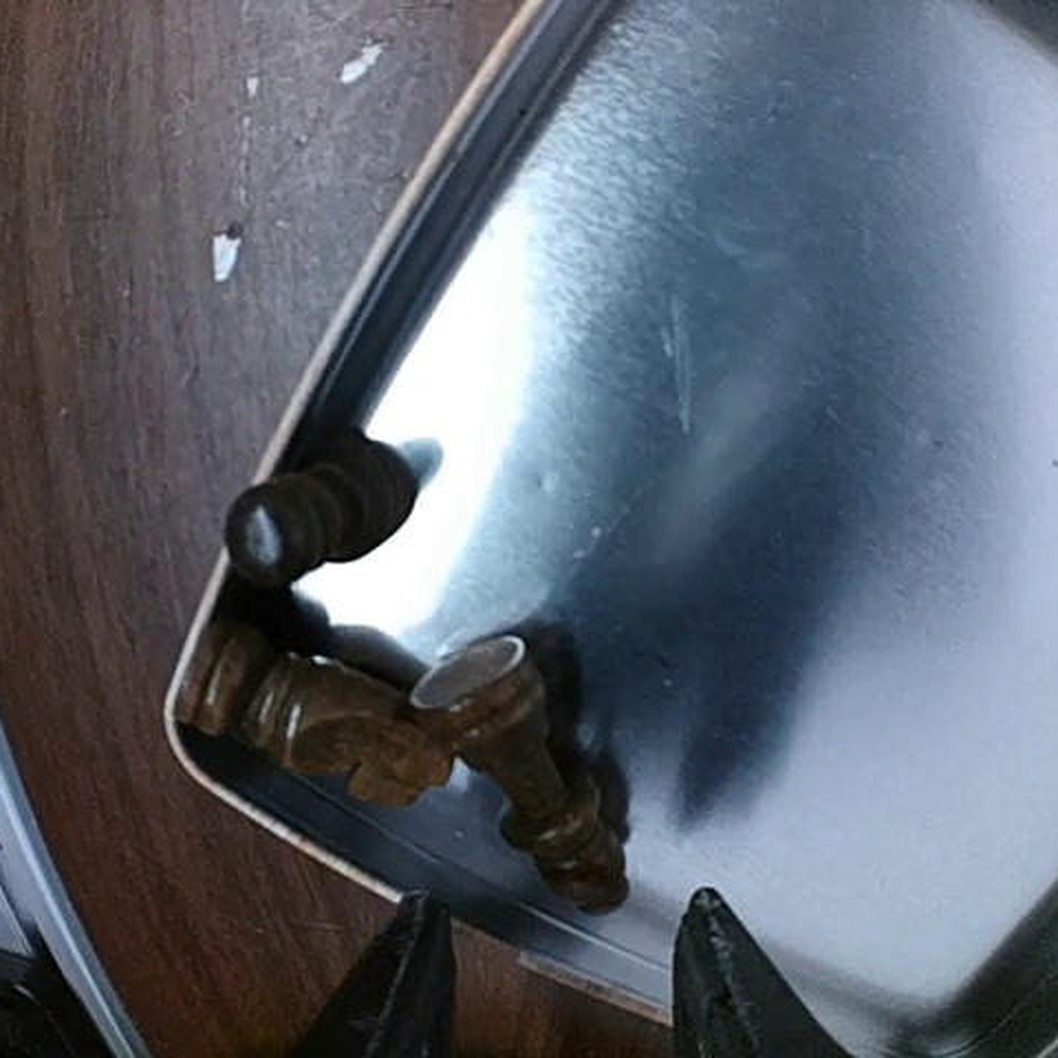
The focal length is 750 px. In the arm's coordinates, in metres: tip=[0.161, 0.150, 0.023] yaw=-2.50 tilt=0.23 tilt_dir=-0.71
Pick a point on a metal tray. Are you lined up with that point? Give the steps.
Metal tray: at (799, 329)
Where the gripper would land: (562, 901)
Error right in the image: about 0.030 m
Error up in the image: about 0.077 m
Image right, in the arm's axes = (cos(yaw), sin(yaw)) = (cos(-2.50), sin(-2.50)) = (-0.801, -0.598)
Image up, in the arm's axes = (-sin(yaw), cos(yaw)) = (0.598, -0.801)
Move = error right * image right + error up * image up = 0.030 * (-0.801, -0.598) + 0.077 * (0.598, -0.801) = (0.022, -0.080) m
Target = tip + move = (0.161, 0.150) + (0.022, -0.080) = (0.183, 0.070) m
Distance to move = sqrt(0.022^2 + (-0.080)^2) = 0.083 m
Lined up (within 0.02 m)? 0.083 >= 0.02, so no
